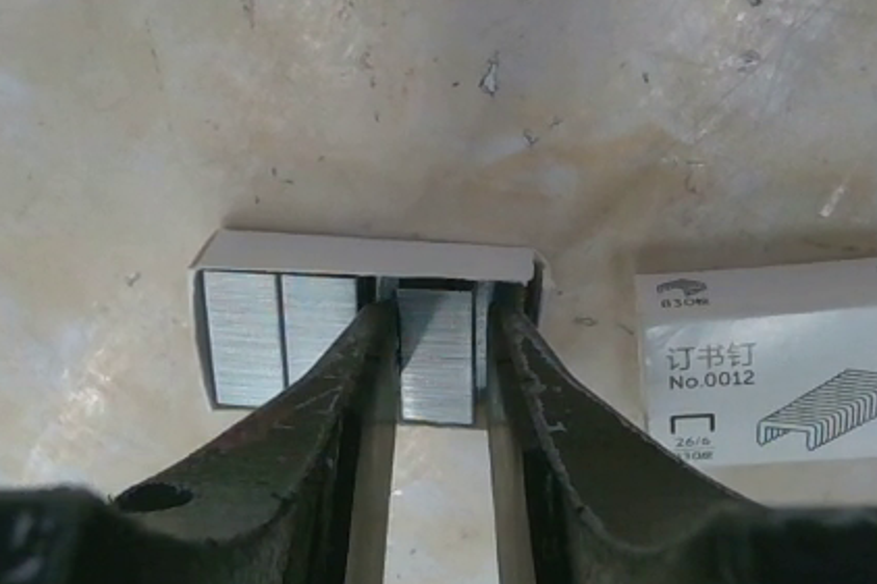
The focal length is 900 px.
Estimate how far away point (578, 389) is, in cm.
10.3
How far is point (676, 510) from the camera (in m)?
0.069
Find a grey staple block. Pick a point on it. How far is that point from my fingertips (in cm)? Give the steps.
Where the fingertips would meet: pixel (440, 317), depth ≈ 14.9 cm
Grey staple block: pixel (246, 354), depth ≈ 15.0 cm
Ahead = object depth - fingertip depth = 15.0 - 14.9 = 0.1 cm
Right of the fingertips ≈ -3.2 cm
Down from the fingertips ≈ 0.6 cm
Straight-line distance = √(ahead² + right² + down²) = √(0.1² + (-3.2)² + 0.6²) = 3.3 cm
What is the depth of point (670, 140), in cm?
14.1
